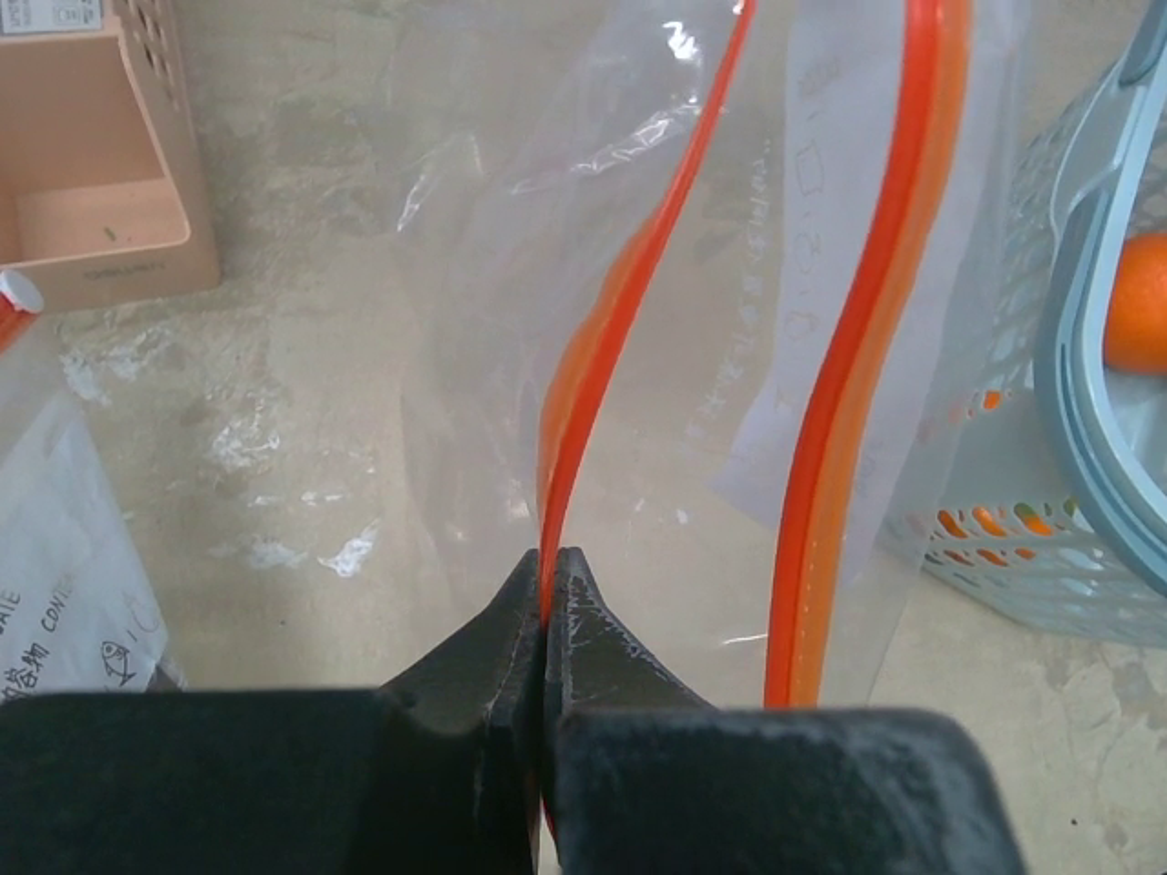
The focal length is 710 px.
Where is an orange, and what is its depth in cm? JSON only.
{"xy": [1136, 319], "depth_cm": 38.2}
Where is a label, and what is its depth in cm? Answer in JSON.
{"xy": [82, 627], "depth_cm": 18.1}
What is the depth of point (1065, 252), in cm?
23.1
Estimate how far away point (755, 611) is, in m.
0.346
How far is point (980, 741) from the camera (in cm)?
35.1
